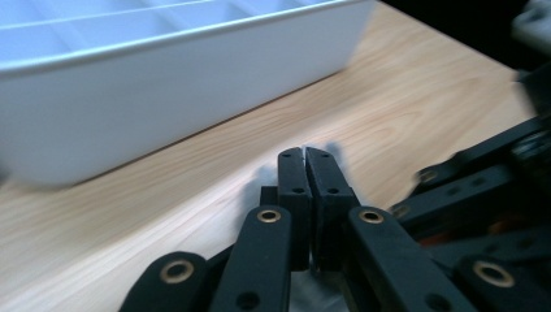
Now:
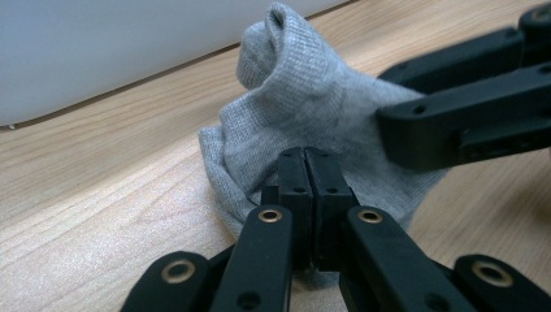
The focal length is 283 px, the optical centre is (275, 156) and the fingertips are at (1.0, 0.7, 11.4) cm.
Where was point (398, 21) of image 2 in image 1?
[365, 93]
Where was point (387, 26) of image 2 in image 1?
[356, 98]
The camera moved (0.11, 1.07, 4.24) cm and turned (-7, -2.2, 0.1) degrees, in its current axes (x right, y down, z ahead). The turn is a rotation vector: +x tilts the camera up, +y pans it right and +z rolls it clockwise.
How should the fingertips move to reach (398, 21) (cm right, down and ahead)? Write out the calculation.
Same point in image 1: (365, 93)
Lens distortion: small
Without the rotation = (365, 93) rotated by (7, 2.2, -0.1) degrees = (380, 54)
Parallax in y = 54 − 21 = 33 px
Pixels from centre = 54 − 156 = -102 px
Depth = (focal length × move down − pixels from centre × move ahead) / parallax = (283 × 1.07 − (-102) × 4.24) / 33 = (302.81 − (-432.48)) / 33 = 735.29 / 33 = 22.3 cm
Right of the camera = (x − centre x) × depth / focal length = (398 − 275) × 22.3 / 283 = 9.7 cm
Down from the camera = (y − centre y) × depth / focal length = (21 − 156) × 22.3 / 283 = -10.6 cm
From the fingertips = (right, down, depth) − fingertips = (9.7, -10.6, 22.3) − (1.0, 0.7, 11.4) = (8.7, -11.3, 10.9) cm
Would the fingertips close on that exact spot? no
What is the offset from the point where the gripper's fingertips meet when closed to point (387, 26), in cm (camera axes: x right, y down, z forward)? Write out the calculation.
Same point in image 1: (356, 98)
Lens distortion: small
Without the rotation = (356, 98) rotated by (7, 2.2, -0.1) degrees = (371, 60)
Parallax in y = 60 − 26 = 34 px
Pixels from centre = 60 − 156 = -96 px
Depth = (focal length × move down − pixels from centre × move ahead) / parallax = (283 × 1.07 − (-96) × 4.24) / 34 = (302.81 − (-407.04)) / 34 = 709.85 / 34 = 20.9 cm
Right of the camera ≈ 8.4 cm
Down from the camera ≈ -9.7 cm
From the fingertips = (right, down, depth) − fingertips = (8.4, -9.7, 20.9) − (1.0, 0.7, 11.4) = (7.4, -10.4, 9.5) cm
Would the fingertips close on that exact spot? no
